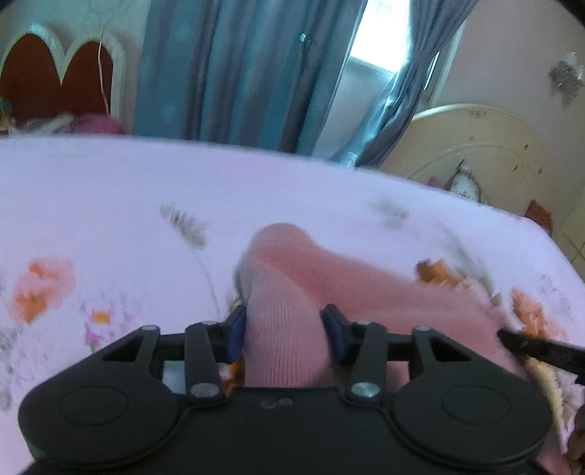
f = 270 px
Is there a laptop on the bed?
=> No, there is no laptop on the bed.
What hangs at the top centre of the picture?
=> It is a blue-grey curtain.
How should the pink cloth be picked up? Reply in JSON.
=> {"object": "pink cloth", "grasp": "pinch a raised fold", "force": "gentle", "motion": "lift slowly", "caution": "avoid catching the sheet underneath"}
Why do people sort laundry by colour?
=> They sort it so that dye from dark clothes doesn't stain lighter ones.
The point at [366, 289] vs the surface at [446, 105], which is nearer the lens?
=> The point at [366, 289]
